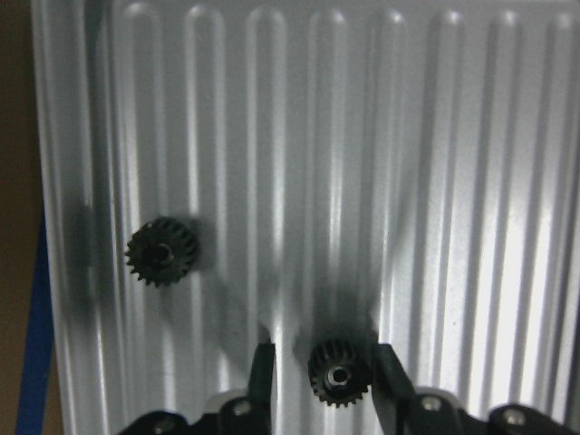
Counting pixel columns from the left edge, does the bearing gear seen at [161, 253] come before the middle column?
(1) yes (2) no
1
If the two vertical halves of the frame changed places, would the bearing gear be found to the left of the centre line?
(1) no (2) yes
1
